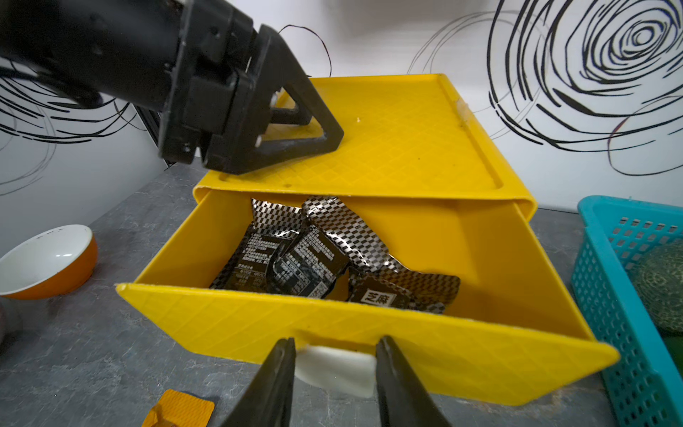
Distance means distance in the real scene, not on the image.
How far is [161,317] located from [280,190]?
0.079 m

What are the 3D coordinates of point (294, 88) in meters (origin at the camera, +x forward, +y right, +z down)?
(0.123, -0.021, -0.060)

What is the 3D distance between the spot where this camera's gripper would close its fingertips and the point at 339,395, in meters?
0.203

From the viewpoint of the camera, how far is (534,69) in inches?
13.86

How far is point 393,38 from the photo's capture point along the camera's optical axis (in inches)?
15.14

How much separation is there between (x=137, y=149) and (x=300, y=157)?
659mm

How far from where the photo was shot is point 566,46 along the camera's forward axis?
0.328 meters

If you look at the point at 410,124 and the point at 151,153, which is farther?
the point at 151,153

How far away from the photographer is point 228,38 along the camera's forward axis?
95 millimetres

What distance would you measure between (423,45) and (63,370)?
2.085 feet

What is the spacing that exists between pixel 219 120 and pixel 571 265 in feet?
1.545

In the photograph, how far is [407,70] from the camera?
403mm

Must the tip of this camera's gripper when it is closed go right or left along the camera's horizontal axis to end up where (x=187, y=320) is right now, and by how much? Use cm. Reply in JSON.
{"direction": "left", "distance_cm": 6.8}

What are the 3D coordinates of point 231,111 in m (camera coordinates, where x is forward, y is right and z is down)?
(0.109, -0.047, -0.043)

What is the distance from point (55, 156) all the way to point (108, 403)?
0.474 metres

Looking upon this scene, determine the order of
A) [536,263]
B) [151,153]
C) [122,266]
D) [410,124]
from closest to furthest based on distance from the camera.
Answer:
[536,263]
[410,124]
[122,266]
[151,153]

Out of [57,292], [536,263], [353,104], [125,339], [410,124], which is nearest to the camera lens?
[536,263]

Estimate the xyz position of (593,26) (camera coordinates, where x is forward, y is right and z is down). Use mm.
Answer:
(310, 337, -226)

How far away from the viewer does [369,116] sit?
0.665 feet

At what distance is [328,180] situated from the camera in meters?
0.142

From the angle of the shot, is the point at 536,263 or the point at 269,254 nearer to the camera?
the point at 536,263

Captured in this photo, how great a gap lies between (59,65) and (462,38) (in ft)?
1.452

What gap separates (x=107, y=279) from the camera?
375 millimetres

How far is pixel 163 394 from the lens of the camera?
0.859 ft

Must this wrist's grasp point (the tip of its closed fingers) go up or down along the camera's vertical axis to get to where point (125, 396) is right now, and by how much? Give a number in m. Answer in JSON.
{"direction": "down", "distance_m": 0.139}

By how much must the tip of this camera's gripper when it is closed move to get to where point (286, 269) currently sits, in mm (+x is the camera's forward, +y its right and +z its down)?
(65, -33, -15)

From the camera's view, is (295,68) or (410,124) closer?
(295,68)
